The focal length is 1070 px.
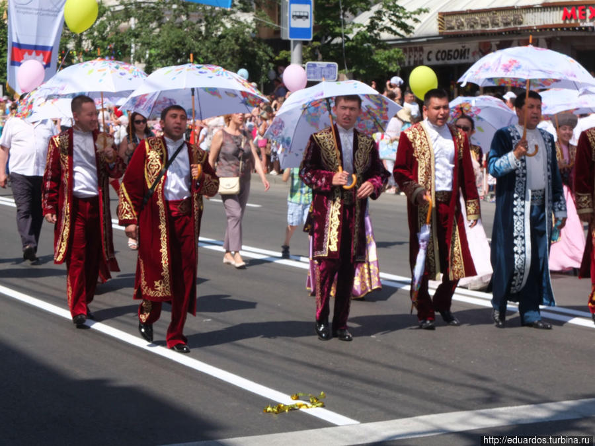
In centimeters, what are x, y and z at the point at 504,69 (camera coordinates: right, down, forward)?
(158, -117, 814)

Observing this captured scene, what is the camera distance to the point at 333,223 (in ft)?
26.0

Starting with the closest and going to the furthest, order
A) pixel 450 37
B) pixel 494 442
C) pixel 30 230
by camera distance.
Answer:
pixel 494 442 < pixel 30 230 < pixel 450 37

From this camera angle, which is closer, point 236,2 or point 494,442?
point 494,442

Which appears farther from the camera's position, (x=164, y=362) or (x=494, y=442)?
(x=164, y=362)

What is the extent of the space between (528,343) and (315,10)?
76.3ft

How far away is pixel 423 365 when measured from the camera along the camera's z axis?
7234mm

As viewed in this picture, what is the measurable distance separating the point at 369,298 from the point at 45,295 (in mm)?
3032

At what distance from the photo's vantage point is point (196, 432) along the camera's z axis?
5.67 metres

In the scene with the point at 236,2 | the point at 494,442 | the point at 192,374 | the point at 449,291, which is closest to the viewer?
the point at 494,442

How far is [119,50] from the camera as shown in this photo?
3591 cm

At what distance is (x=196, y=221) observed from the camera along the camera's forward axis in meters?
7.69

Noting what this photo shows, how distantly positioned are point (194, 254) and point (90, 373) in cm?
119

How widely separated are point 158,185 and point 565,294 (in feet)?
14.9

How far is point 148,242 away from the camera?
7.59m

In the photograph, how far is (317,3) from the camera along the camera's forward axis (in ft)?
98.9

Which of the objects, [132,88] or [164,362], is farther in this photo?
[132,88]

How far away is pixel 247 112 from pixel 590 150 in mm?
2833

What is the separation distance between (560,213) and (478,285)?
2121 mm

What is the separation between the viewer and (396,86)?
22.1 meters

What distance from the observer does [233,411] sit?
6.09 meters

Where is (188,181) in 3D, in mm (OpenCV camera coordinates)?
(-792, -301, 7715)

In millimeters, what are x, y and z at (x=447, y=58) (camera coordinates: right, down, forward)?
(4240, -4661, 30188)
